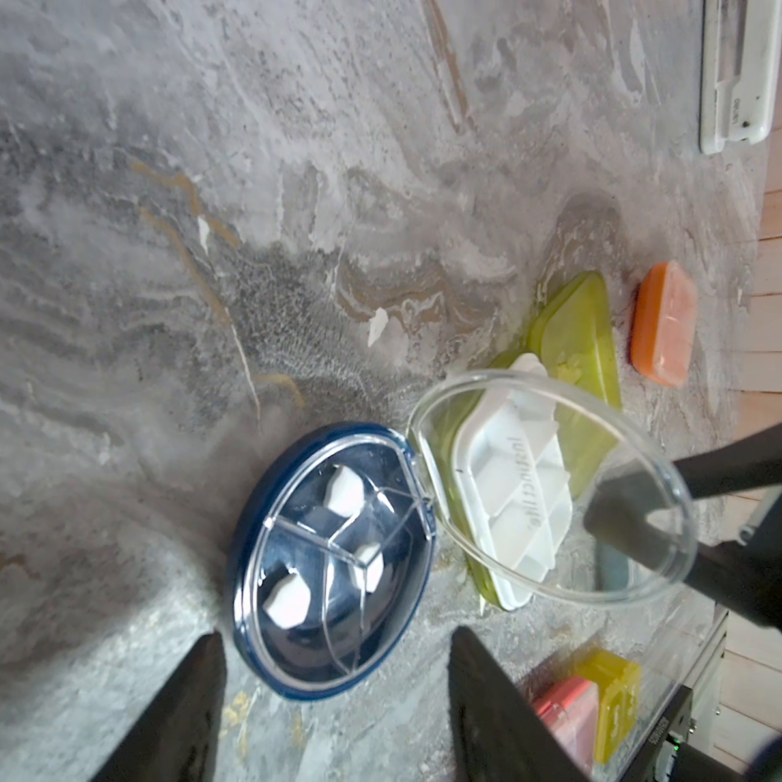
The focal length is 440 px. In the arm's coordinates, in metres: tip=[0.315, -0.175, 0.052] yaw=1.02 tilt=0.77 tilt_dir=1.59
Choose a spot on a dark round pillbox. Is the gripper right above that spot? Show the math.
Dark round pillbox: at (324, 561)
Spot straight below the gripper: (268, 594)
Offset right in the image ~ 0.018 m
Offset up in the image ~ 0.003 m
Image right, in the arm's axes = (cos(yaw), sin(yaw)) = (cos(1.02), sin(1.02)) = (0.523, 0.852)
Image up, in the arm's axes = (-sin(yaw), cos(yaw)) = (-0.852, 0.523)
Move = offset right * image right + offset up * image up = 0.018 * (0.523, 0.852) + 0.003 * (-0.852, 0.523) = (0.007, 0.017) m
Target = tip + move = (0.315, -0.175) + (0.007, 0.017) = (0.322, -0.158) m
Length of the move = sqrt(0.007**2 + 0.017**2) = 0.018 m
Lined up (within 0.02 m)? 0.018 < 0.02, so yes
